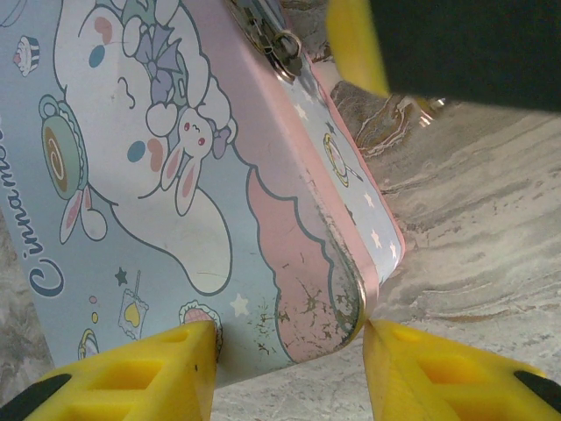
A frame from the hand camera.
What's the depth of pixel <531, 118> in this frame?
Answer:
Approximately 11.6 cm
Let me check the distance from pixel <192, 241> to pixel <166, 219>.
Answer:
Approximately 1.2 cm
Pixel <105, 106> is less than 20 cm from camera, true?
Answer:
Yes
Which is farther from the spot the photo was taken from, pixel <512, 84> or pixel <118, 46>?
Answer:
Pixel <118, 46>
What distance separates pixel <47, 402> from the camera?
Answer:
Approximately 5.6 cm
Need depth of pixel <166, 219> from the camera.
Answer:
Approximately 10.0 cm
